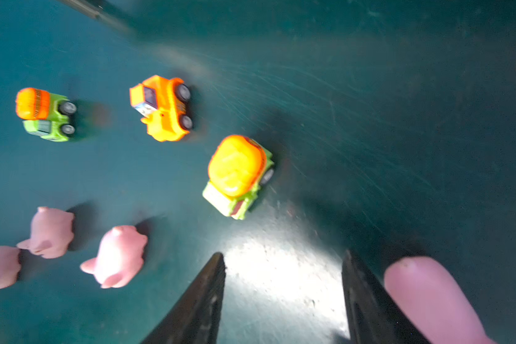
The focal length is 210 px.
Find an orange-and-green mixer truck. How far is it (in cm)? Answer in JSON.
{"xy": [237, 175], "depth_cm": 11.2}
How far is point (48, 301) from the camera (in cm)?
22.9
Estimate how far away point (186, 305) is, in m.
0.066
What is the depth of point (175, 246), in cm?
16.7
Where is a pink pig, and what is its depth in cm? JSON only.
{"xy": [430, 297], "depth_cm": 8.5}
